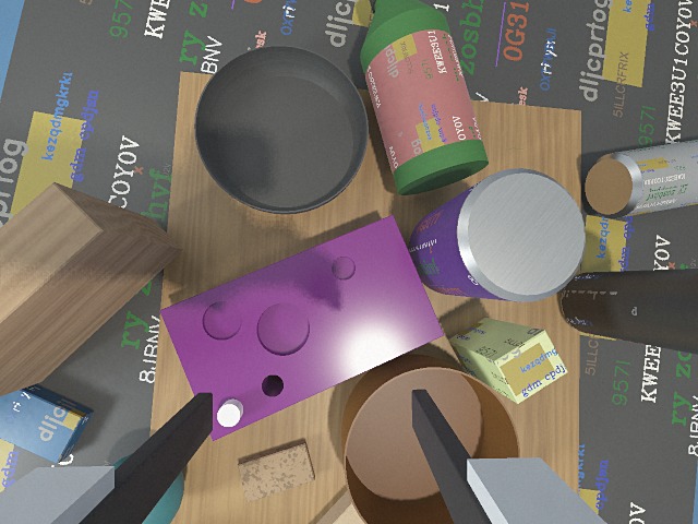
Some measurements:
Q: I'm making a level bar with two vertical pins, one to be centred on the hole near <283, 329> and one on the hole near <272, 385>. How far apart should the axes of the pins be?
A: around 40 millimeters
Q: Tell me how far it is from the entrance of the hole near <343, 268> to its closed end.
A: around 5 millimeters
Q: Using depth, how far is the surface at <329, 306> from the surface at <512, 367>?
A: around 124 millimeters
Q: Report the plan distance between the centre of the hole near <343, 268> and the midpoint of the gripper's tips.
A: around 58 millimeters
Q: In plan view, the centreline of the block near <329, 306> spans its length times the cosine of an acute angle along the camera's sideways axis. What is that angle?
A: around 23°
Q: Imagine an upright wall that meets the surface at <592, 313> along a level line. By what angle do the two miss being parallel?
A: around 0°
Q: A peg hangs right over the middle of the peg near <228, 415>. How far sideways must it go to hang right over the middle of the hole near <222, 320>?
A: around 62 millimeters
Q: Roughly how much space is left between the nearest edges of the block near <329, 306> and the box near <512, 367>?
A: around 19 millimeters
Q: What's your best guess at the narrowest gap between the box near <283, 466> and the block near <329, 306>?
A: around 33 millimeters
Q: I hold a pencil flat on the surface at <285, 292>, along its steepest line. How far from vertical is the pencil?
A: around 90°
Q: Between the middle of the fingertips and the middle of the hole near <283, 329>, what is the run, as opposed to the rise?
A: around 26 millimeters
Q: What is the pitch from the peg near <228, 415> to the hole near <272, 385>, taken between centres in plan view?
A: around 31 millimeters
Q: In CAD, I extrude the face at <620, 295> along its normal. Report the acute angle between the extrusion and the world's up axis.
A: around 90°
